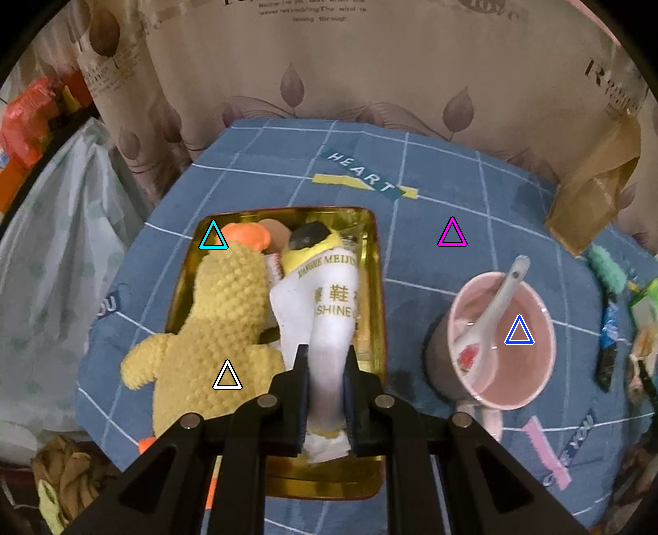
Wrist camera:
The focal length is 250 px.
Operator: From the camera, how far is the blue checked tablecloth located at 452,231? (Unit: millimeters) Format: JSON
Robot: {"value_mm": 261}
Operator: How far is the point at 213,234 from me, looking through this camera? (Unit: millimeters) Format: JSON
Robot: {"value_mm": 241}
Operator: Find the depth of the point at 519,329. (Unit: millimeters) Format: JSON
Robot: {"value_mm": 158}
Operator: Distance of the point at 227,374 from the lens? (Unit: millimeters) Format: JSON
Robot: {"value_mm": 136}
